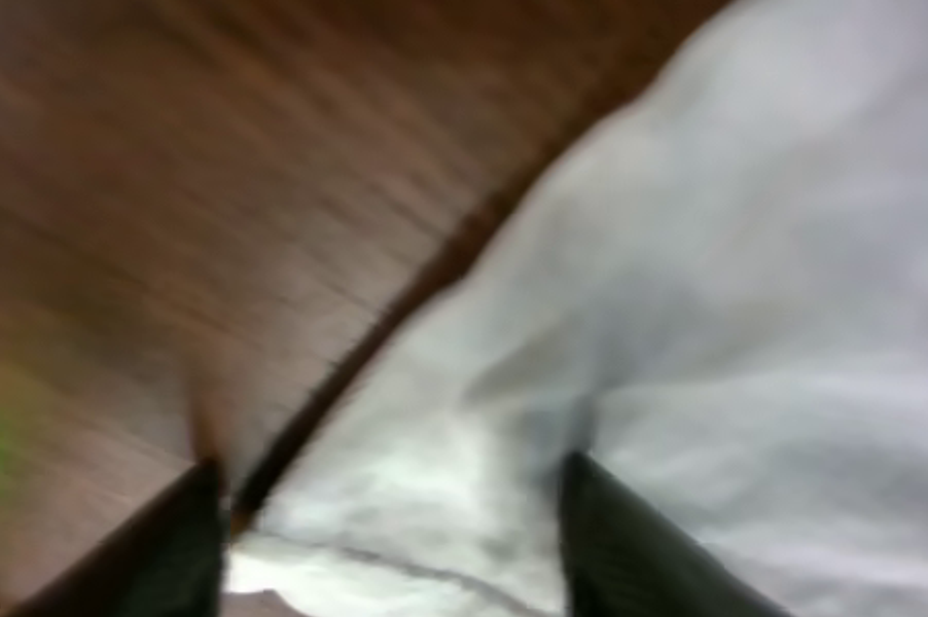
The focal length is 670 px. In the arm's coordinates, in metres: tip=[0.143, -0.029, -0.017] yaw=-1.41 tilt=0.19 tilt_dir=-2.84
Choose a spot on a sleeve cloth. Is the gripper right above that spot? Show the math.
Sleeve cloth: at (416, 504)
Spot straight below the gripper: (384, 490)
Error right in the picture ≈ 0.006 m
Error up in the picture ≈ -0.003 m
Picture right, in the arm's axes = (cos(yaw), sin(yaw)) = (cos(-1.41), sin(-1.41)) = (0.160, -0.987)
Picture up, in the arm's axes = (-sin(yaw), cos(yaw)) = (0.987, 0.160)
Move = error right × picture right + error up × picture up = 0.006 × (0.160, -0.987) + (-0.003) × (0.987, 0.160) = (-0.002, -0.006) m
New position = tip + move = (0.143, -0.029) + (-0.002, -0.006) = (0.141, -0.035) m
Distance to move = √((-0.002)² + (-0.006)²) = 0.006 m
Lined up (within 0.02 m)? 0.006 < 0.02, so yes
